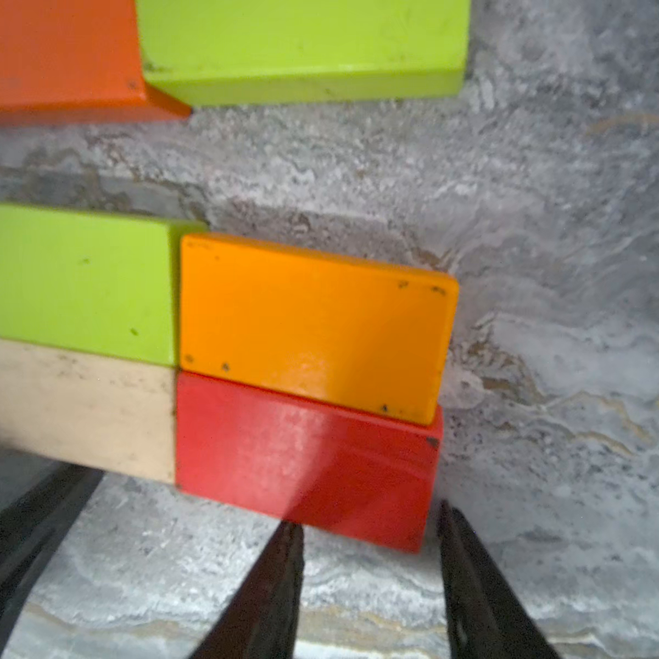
fingertip plane to the small bare-wood block seen at [81, 408]: 0.7 cm
claw alignment to the red block seen at [323, 465]: 1.2 cm to the left / 2.6 cm up
EE vertical move in image to aim at the small bare-wood block seen at [81, 408]: up
the small bare-wood block seen at [81, 408] side relative to gripper (left/right): left
